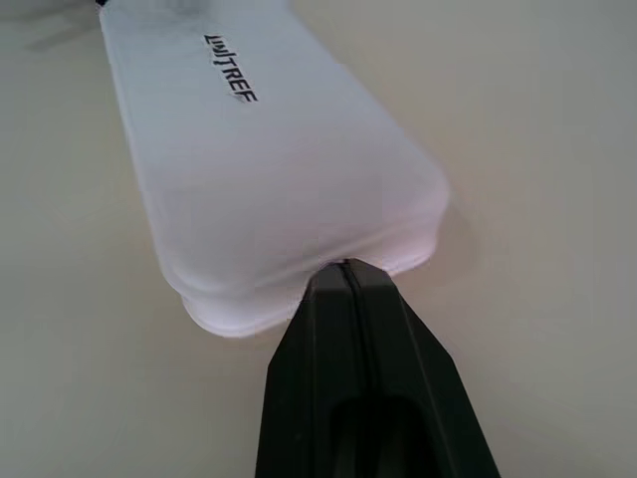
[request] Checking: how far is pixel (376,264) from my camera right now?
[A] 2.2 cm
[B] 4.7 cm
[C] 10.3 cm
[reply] [C] 10.3 cm
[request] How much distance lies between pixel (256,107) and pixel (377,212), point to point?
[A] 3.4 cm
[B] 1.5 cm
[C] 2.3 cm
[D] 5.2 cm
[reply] [D] 5.2 cm
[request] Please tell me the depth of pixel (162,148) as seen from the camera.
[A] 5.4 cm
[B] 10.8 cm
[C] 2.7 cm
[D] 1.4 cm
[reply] [B] 10.8 cm
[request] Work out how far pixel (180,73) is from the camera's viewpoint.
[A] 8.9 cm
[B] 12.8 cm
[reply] [B] 12.8 cm
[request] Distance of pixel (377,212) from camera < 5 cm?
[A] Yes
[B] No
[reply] [B] No
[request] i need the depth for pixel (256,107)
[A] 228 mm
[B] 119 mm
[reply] [B] 119 mm
